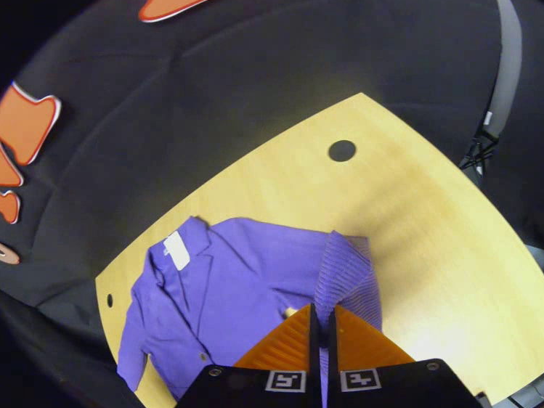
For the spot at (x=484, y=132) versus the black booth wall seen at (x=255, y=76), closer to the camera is the black booth wall seen at (x=255, y=76).
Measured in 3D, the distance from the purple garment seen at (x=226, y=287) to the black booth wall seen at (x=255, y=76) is 402 mm.
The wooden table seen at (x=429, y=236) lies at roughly 271 mm from the camera.
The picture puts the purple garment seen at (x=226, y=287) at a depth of 379 mm.
